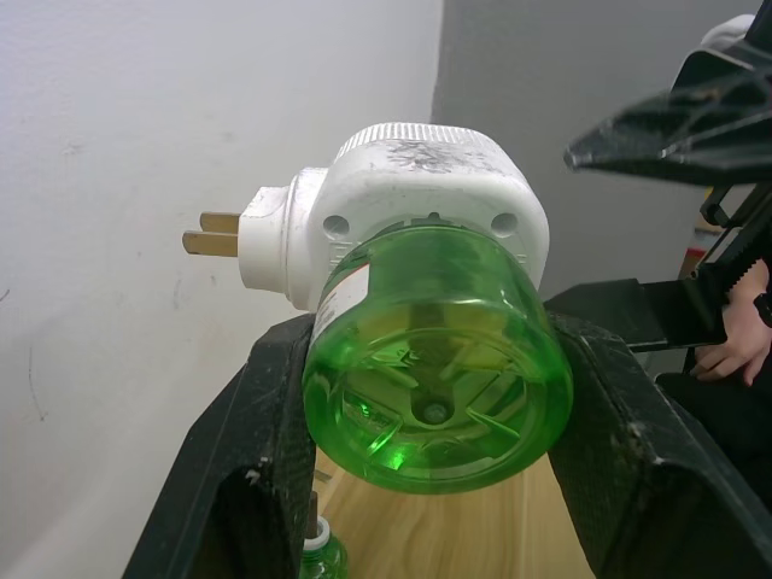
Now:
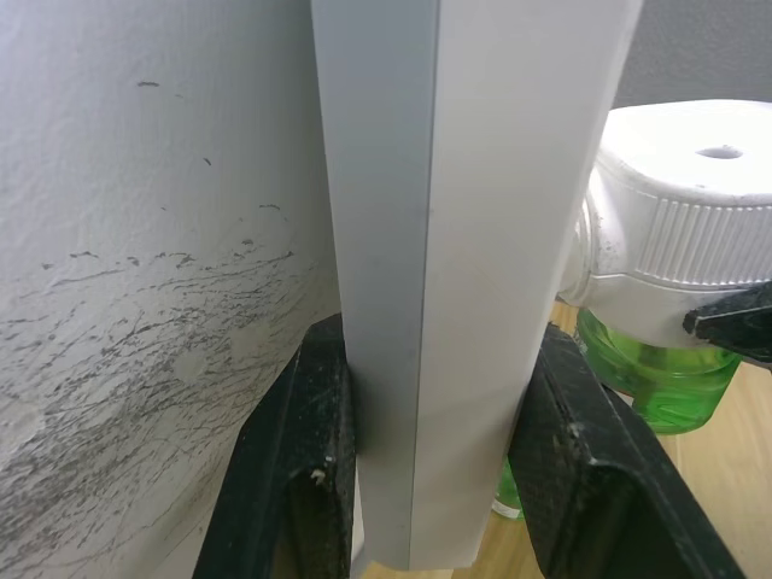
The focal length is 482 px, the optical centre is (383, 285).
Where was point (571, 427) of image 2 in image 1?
on the gripper
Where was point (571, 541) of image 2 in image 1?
on the gripper
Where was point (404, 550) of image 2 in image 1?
out of view
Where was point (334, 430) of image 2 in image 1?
on the gripper
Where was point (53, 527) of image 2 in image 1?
out of view
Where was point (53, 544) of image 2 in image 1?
out of view
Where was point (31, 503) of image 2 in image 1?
out of view
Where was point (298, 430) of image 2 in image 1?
on the gripper
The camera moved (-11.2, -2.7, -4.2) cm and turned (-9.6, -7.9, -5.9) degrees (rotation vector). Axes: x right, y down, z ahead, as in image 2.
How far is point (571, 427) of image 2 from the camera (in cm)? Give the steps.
Same point in image 1: it moves with the camera, so can't triangulate
Depth by eye: about 6.0 cm
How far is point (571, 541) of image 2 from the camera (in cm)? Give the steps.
Same point in image 1: it moves with the camera, so can't triangulate
Depth by eye: about 6.3 cm
